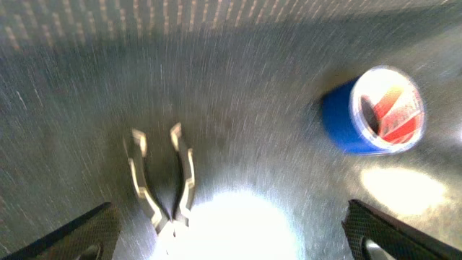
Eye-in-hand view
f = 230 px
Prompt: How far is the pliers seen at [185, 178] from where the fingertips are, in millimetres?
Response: The gap is 151 millimetres.

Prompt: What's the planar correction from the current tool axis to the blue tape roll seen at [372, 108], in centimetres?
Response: Go 19.0 centimetres right and 4.4 centimetres down.

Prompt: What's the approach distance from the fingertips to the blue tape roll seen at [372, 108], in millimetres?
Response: Around 249 millimetres forward.

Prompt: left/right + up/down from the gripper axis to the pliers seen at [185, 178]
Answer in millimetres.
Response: Go 49 millimetres left and 77 millimetres down.

